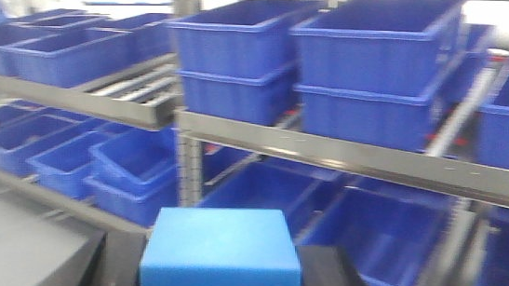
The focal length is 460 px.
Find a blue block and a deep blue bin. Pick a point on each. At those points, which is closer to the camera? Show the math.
Blue block: at (221, 275), depth ≈ 9.4 cm
Deep blue bin: at (69, 59), depth ≈ 199.6 cm
Compare the depths: 9.4 < 199.6
Answer: blue block
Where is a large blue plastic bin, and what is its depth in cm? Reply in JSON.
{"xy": [258, 101], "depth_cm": 139.2}
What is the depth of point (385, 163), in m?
1.182
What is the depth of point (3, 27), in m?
2.693
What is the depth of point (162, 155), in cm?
230.1
